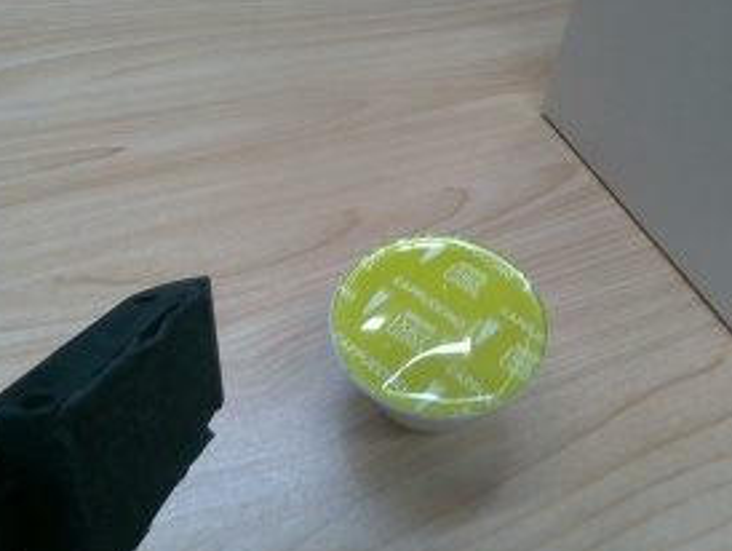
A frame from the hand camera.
the yellow-green foil lid width = 52 mm.
sensor-to-yellow-green foil lid distance = 139 mm.
